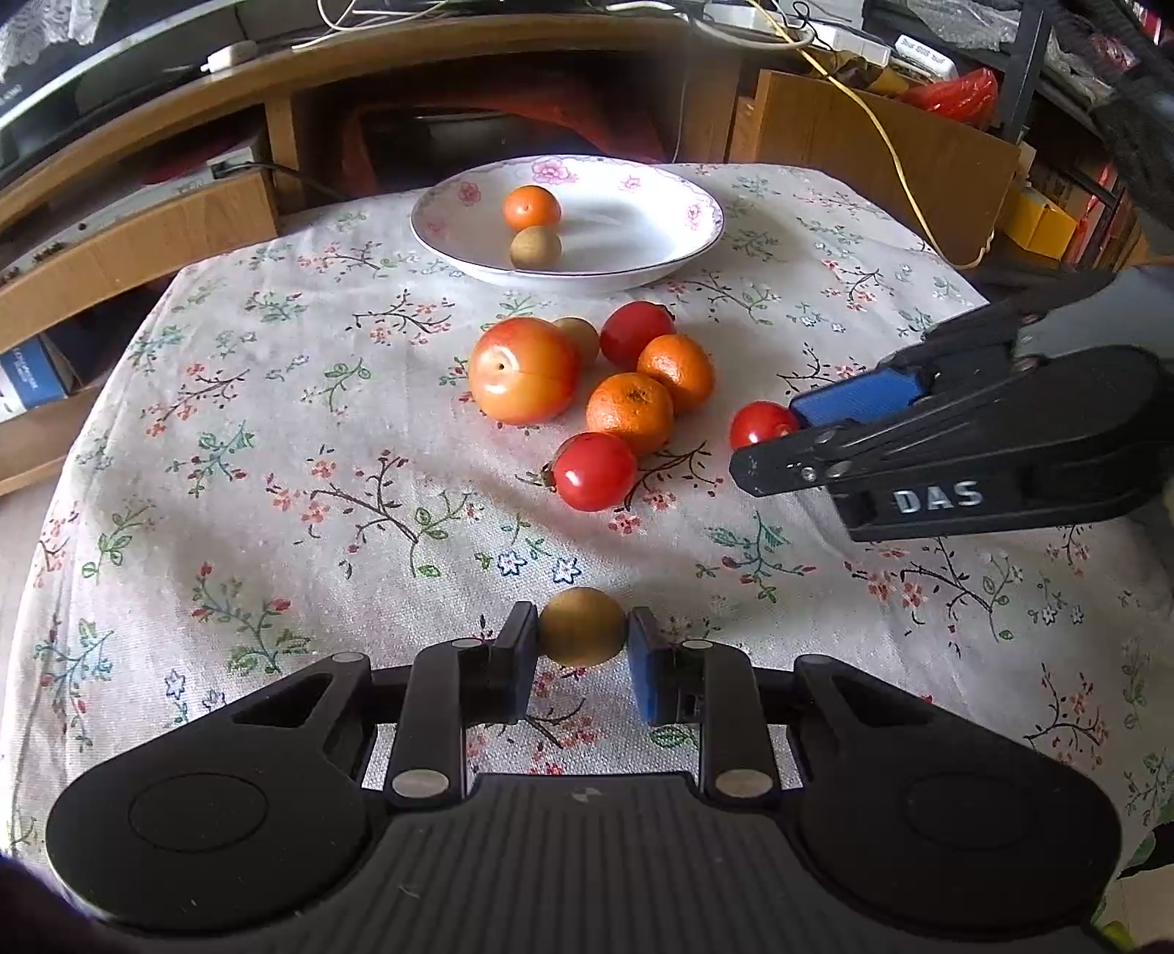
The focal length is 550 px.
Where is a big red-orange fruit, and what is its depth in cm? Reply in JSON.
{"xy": [523, 370], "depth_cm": 19.8}
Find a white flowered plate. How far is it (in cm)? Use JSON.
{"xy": [646, 183], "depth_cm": 33.6}
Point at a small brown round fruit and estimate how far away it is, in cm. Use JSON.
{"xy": [582, 627], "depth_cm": 14.5}
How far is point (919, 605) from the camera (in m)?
0.174
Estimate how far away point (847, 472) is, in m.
0.120
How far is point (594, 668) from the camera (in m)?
0.162
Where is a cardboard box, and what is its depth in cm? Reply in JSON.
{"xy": [880, 147], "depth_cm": 42.1}
